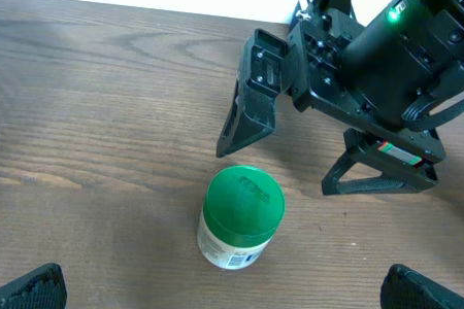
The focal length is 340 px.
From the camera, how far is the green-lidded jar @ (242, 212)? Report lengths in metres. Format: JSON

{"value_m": 0.266}

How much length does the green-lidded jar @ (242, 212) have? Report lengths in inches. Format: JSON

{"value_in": 3.9}

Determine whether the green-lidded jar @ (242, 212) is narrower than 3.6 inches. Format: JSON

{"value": true}

